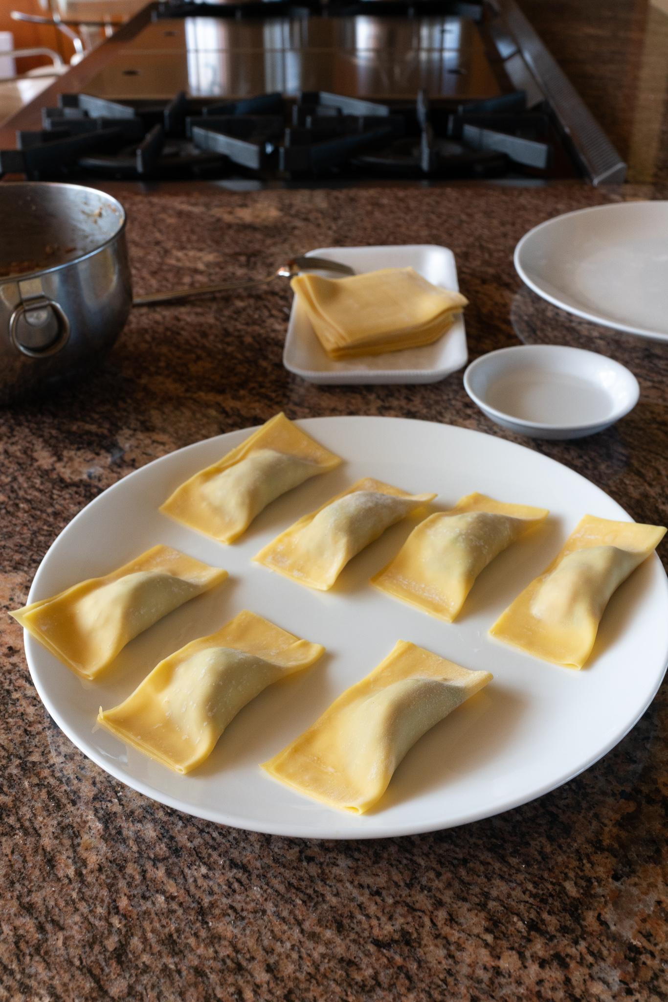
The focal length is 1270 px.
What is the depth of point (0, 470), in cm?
69.8
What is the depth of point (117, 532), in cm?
63.4
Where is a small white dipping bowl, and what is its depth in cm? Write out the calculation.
Pixel: (552, 391)
Endpoints: (464, 383), (638, 397)
Span in the image = √((638 - 464)² + (397 - 383)²) = 175 px
Real span ≈ 9.9 cm
Distance = focal length × real span / span in the image = 1270 × 9.9 / 175 = 71.8 cm
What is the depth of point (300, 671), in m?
0.567
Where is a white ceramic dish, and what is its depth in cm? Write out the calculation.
Pixel: (391, 362)
Endpoints: (291, 372), (457, 285)
Span in the image = √((457 - 291)² + (372 - 285)²) = 187 px
Real span ≈ 11.1 cm
Distance = focal length × real span / span in the image = 1270 × 11.1 / 187 = 75.4 cm
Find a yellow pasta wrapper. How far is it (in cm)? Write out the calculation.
Pixel: (372, 728)
Endpoints: (295, 788), (456, 664)
Span in the image = √((456 - 295)² + (788 - 664)²) = 203 px
Real span ≈ 8.5 cm
Distance = focal length × real span / span in the image = 1270 × 8.5 / 203 = 53.2 cm
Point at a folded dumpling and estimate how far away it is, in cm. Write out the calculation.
Pixel: (205, 690)
Endpoints: (127, 741), (291, 633)
Span in the image = √((291 - 127)² + (741 - 633)²) = 196 px
Real span ≈ 8.4 cm
Distance = focal length × real span / span in the image = 1270 × 8.4 / 196 = 54.4 cm
